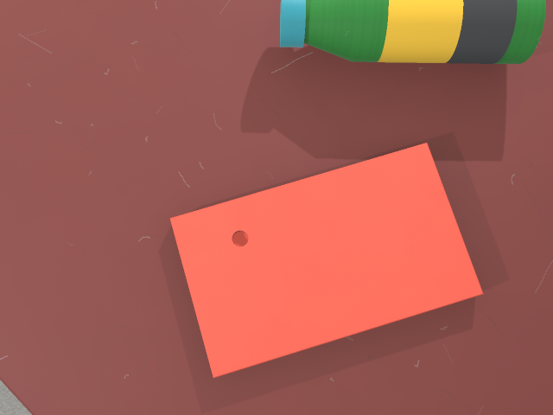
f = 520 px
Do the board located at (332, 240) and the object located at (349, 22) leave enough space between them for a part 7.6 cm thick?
no
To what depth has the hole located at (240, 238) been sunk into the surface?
0.4 cm
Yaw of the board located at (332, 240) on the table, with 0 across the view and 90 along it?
17 deg
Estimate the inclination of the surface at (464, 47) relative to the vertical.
24 deg
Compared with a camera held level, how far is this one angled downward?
79 deg
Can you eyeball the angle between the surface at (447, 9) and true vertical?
75 deg
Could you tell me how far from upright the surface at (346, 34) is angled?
37 deg
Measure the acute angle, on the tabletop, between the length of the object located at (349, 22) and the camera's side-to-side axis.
1 deg
